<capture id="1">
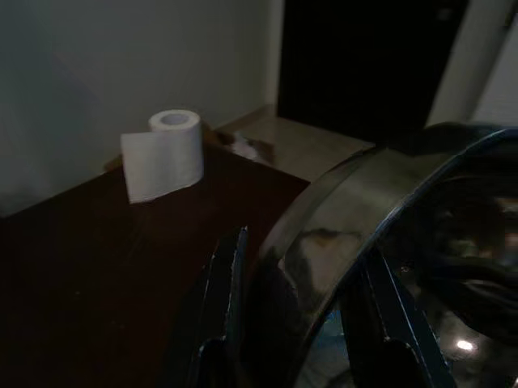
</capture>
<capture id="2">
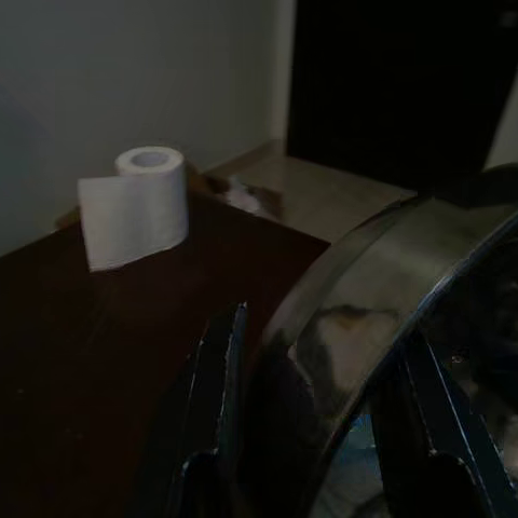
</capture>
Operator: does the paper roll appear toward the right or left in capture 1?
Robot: left
